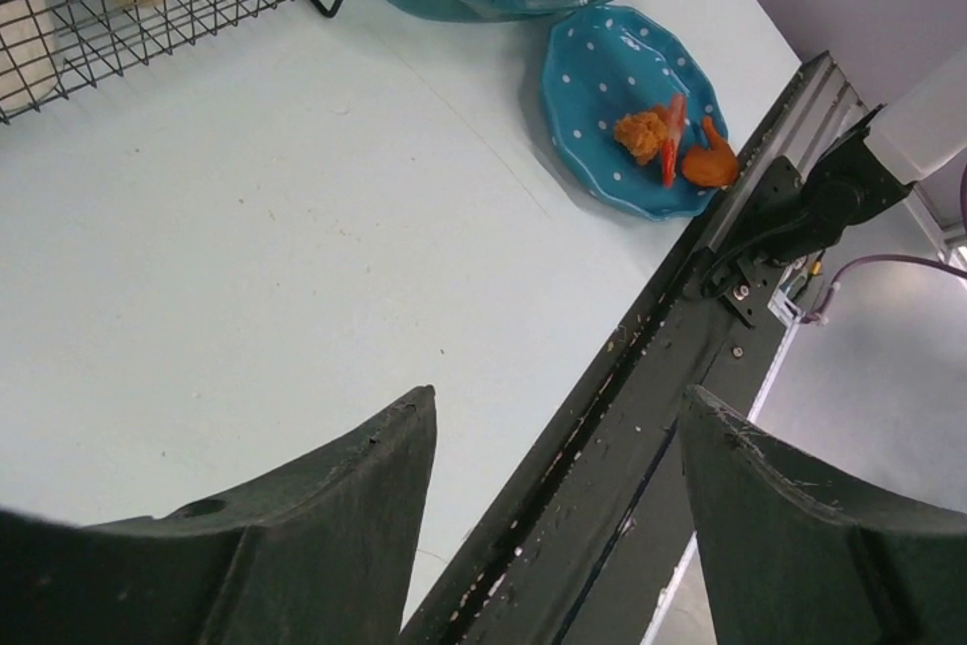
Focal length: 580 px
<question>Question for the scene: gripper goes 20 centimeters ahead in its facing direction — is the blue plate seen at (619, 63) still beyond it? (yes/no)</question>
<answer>Yes.</answer>
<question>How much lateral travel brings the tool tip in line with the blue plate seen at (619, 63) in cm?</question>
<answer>Right by 5.2 centimeters.</answer>
